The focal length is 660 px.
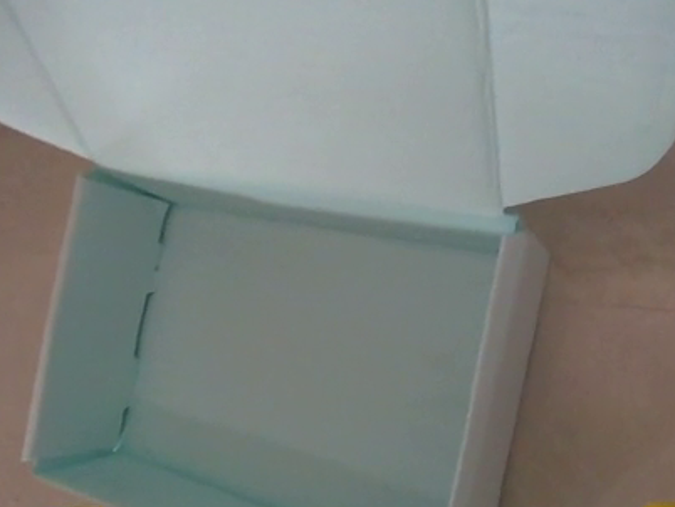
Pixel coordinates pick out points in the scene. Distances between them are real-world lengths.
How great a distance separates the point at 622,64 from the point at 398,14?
4.6cm

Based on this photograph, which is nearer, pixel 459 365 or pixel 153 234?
pixel 459 365

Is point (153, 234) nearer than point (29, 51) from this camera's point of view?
No

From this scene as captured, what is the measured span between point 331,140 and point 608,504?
12.5 centimetres

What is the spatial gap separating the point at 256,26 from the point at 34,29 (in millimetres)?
75

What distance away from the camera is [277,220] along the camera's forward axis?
23.9cm

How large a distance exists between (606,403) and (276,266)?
0.12 m

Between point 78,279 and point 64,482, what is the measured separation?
71 millimetres

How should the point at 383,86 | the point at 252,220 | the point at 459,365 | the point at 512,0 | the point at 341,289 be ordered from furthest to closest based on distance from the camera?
1. the point at 252,220
2. the point at 341,289
3. the point at 459,365
4. the point at 383,86
5. the point at 512,0

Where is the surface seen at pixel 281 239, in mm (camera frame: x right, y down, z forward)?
(-20, -5, 237)

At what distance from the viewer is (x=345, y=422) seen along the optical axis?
0.708 feet

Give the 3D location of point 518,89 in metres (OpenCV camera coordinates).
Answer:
(0.038, -0.034, 0.138)

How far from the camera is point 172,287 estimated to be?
0.844 feet

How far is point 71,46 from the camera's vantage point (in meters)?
0.19

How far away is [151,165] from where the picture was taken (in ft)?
0.70

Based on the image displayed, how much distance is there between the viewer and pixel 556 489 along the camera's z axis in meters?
0.18

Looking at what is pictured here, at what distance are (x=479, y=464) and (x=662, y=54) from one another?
0.10 m

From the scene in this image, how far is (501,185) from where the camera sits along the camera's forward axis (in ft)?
0.52

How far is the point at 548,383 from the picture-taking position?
7.42 inches

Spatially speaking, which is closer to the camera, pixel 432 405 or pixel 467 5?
pixel 467 5

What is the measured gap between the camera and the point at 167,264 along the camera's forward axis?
26.0 centimetres

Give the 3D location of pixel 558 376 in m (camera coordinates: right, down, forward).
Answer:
(0.064, 0.036, 0.187)

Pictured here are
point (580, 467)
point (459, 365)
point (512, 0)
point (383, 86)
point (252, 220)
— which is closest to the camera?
point (512, 0)
